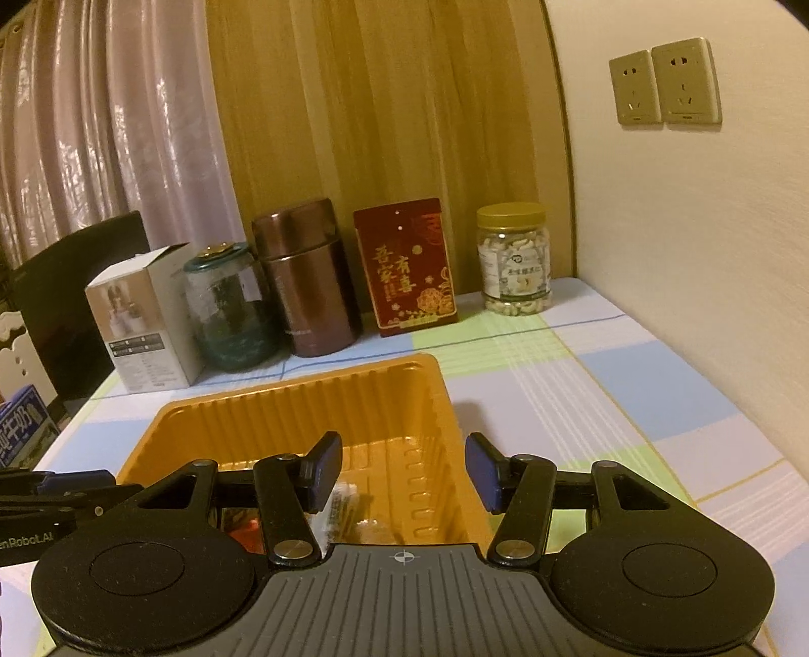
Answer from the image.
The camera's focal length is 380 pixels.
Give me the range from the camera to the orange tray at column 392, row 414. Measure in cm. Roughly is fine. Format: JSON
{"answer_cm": 32}

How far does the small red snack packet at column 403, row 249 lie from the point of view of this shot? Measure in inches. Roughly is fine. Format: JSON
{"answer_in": 18}

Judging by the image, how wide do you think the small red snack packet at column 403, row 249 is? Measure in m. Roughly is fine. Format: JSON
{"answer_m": 0.10}

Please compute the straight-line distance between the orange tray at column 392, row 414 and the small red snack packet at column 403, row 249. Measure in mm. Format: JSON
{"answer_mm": 217}

